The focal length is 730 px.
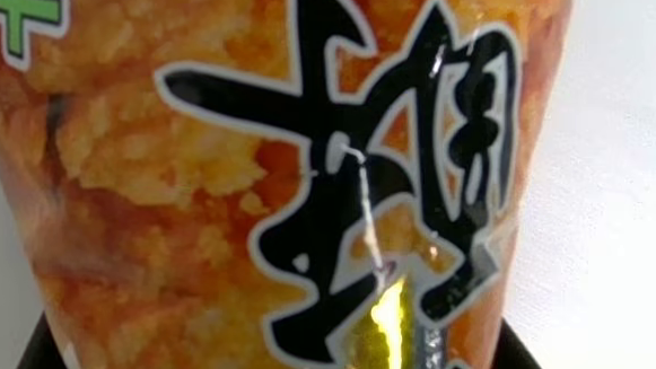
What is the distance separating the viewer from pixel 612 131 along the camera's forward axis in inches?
5.89

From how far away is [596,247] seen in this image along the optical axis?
0.495 ft

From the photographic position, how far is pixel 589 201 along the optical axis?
15.0 centimetres

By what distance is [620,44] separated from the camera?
14.8 cm

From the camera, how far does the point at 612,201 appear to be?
5.93 inches

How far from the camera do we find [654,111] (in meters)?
0.15

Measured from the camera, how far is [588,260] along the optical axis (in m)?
0.15
